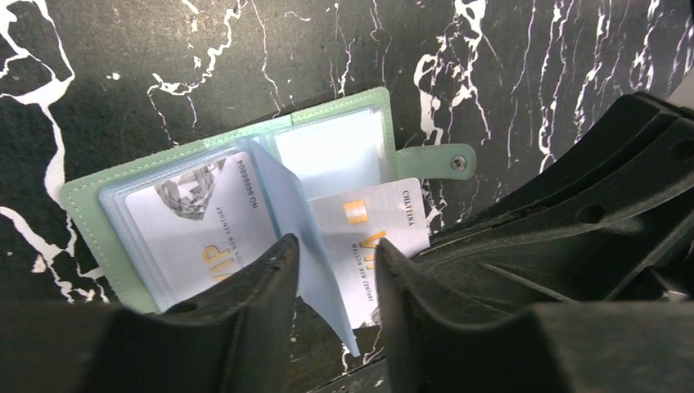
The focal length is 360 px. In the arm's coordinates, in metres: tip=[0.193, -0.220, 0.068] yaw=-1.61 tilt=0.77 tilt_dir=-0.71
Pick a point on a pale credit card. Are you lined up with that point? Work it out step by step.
Pale credit card: pixel (200, 216)
Going straight down, the gripper lands at: (331, 239)
Error right in the picture: about -0.045 m
Error up in the picture: about 0.007 m
Picture right, in the arm's axes = (cos(yaw), sin(yaw)) = (cos(-1.61), sin(-1.61)) = (-0.039, -0.999)
Picture up, in the arm's axes = (-sin(yaw), cos(yaw)) = (0.999, -0.039)
Move = error right * picture right + error up * picture up = -0.045 * (-0.039, -0.999) + 0.007 * (0.999, -0.039) = (0.009, 0.045) m
Goal = tip + move = (0.193, -0.220) + (0.009, 0.045) = (0.202, -0.175) m
Length of the move = sqrt(0.009^2 + 0.045^2) = 0.046 m
Lined up (within 0.02 m)? 0.046 >= 0.02, so no
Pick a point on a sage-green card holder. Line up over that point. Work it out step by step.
Sage-green card holder: pixel (331, 141)
Going straight down, the gripper lands at: (331, 239)
Error right in the picture: about 0.021 m
Error up in the picture: about 0.036 m
Picture right, in the arm's axes = (cos(yaw), sin(yaw)) = (cos(-1.61), sin(-1.61)) = (-0.039, -0.999)
Picture up, in the arm's axes = (-sin(yaw), cos(yaw)) = (0.999, -0.039)
Move = error right * picture right + error up * picture up = 0.021 * (-0.039, -0.999) + 0.036 * (0.999, -0.039) = (0.035, -0.022) m
Goal = tip + move = (0.193, -0.220) + (0.035, -0.022) = (0.228, -0.242) m
Length of the move = sqrt(0.035^2 + (-0.022)^2) = 0.041 m
Lined up already (within 0.02 m)? 0.041 >= 0.02, so no
